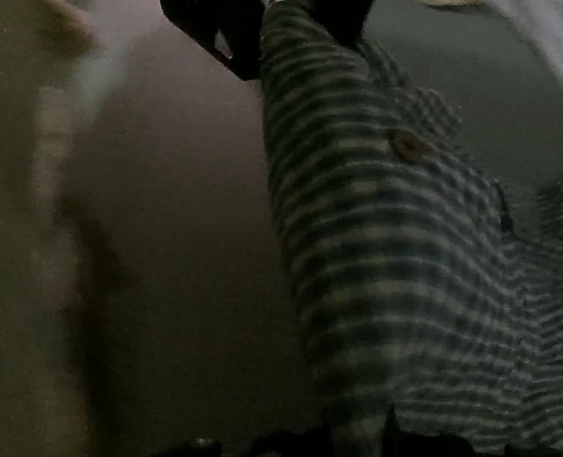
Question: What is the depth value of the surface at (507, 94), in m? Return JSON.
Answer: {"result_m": 0.594}

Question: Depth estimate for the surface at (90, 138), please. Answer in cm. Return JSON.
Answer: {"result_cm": 31.9}

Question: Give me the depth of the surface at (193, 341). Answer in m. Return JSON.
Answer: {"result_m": 0.250}

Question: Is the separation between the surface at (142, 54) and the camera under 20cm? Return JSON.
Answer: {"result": false}

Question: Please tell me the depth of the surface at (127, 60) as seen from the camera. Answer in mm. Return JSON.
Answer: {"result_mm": 384}

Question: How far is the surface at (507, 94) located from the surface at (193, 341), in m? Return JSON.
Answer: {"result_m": 0.575}

